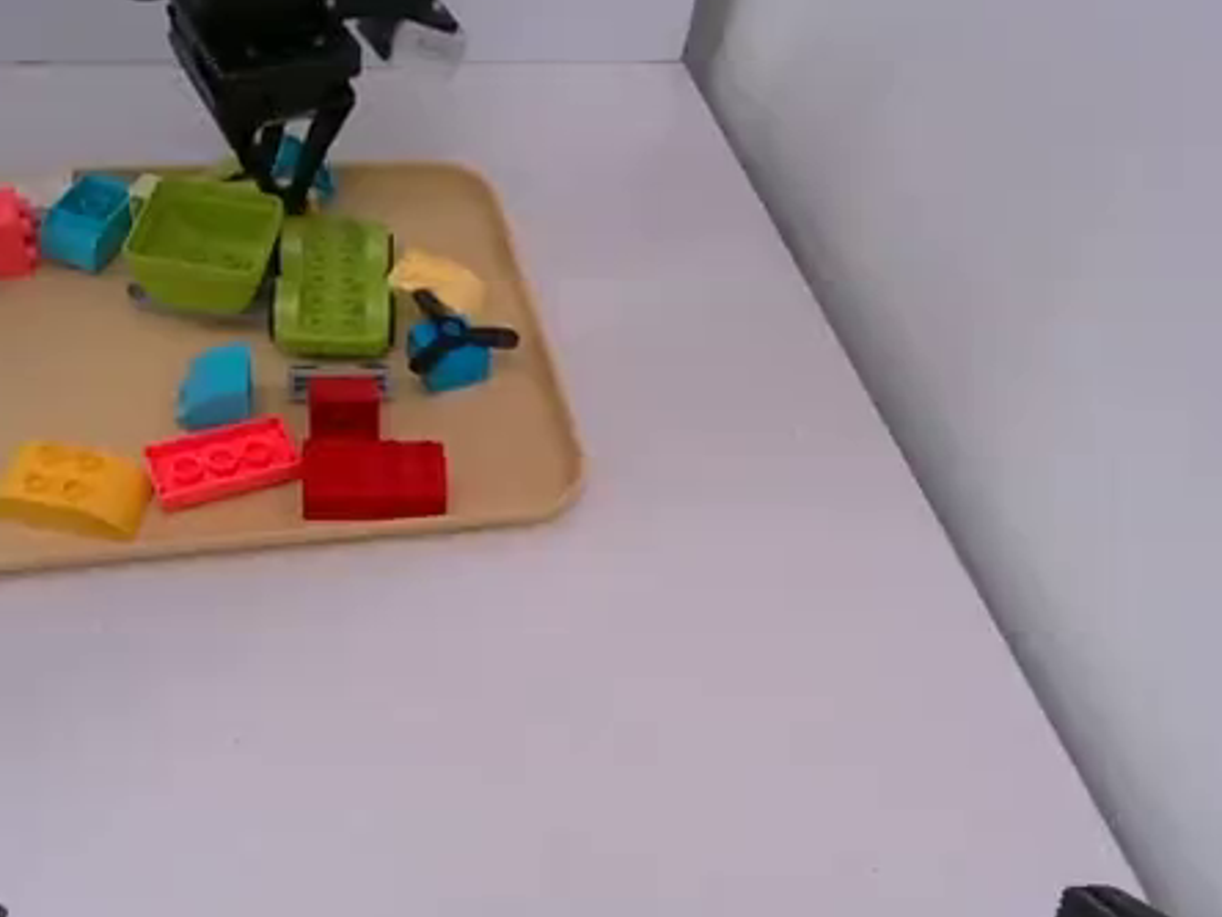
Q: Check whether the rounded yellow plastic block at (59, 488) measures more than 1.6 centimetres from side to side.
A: yes
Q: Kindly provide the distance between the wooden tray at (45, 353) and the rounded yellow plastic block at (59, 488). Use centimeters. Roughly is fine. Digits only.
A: 11
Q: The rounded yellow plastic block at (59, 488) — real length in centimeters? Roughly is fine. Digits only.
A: 6
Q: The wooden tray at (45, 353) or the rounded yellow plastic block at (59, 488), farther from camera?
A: wooden tray
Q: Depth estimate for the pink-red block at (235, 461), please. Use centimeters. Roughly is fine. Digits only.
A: 48
